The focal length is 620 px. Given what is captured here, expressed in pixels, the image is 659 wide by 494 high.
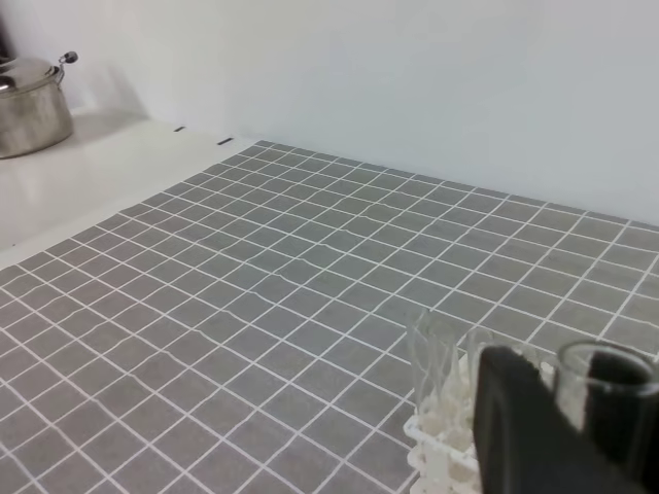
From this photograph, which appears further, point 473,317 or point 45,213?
point 45,213

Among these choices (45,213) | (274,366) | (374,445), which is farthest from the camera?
(45,213)

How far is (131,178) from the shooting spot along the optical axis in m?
1.012

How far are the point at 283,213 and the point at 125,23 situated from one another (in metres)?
0.599

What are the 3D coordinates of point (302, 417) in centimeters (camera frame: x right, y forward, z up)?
(-1.3, 50.7, -12.3)

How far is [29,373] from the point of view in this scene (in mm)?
599

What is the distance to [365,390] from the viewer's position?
1.719 ft

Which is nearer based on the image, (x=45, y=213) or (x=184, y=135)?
(x=45, y=213)

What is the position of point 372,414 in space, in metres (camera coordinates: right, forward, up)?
(0.043, 0.500, -0.119)

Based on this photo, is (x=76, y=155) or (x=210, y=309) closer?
(x=210, y=309)

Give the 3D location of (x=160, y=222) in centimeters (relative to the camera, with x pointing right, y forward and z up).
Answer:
(-21.2, 84.1, 5.6)

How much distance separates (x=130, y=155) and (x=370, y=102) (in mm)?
471

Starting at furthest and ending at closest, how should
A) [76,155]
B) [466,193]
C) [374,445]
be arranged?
[76,155] → [466,193] → [374,445]

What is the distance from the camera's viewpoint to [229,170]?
3.176ft

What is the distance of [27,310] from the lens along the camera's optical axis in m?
0.696

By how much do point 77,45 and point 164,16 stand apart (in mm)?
347

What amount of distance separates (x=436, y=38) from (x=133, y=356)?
1.635 feet

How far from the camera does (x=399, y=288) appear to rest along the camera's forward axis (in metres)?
0.644

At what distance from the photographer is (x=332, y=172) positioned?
912 mm

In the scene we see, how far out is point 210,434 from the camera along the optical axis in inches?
19.80

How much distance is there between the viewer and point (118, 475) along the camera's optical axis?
0.479 meters

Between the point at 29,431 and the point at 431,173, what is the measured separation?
576 mm

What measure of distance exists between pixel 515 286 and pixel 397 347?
145 mm
